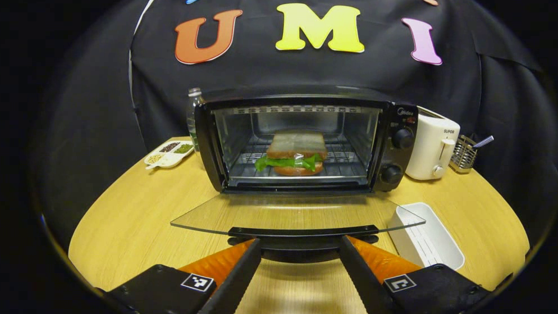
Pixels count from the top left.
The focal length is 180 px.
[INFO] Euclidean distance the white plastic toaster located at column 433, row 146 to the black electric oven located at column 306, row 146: 24.8 cm.
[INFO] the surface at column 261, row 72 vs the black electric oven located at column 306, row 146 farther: The surface at column 261, row 72.
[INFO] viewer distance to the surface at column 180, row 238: 23.1 cm.
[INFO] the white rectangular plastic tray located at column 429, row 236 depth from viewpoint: 15.0 cm.
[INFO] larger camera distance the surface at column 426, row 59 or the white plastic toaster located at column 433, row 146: The surface at column 426, row 59.
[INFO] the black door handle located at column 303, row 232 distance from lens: 14.4 cm.
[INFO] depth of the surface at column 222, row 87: 60.8 cm.
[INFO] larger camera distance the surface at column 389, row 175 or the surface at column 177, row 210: The surface at column 177, row 210.
